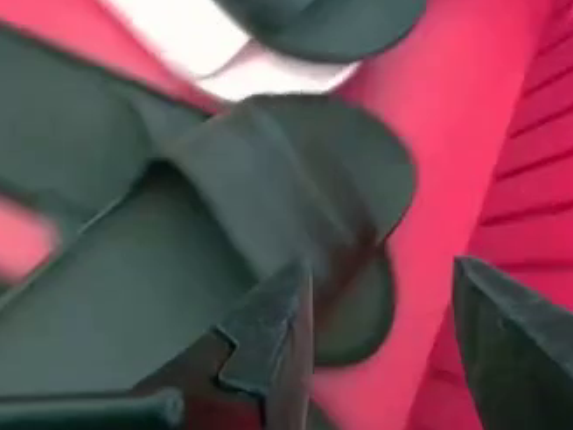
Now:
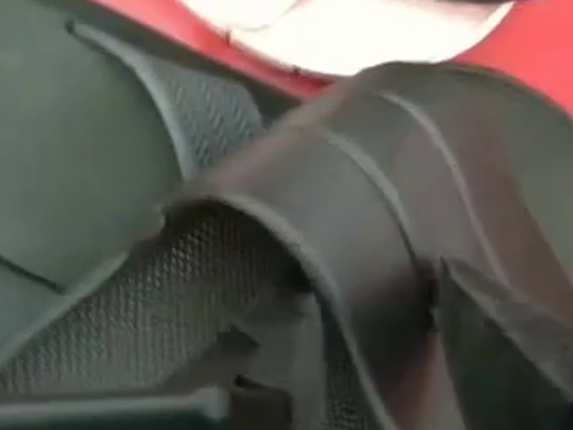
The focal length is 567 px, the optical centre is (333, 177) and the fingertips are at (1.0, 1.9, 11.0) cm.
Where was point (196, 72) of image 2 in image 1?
[169, 105]
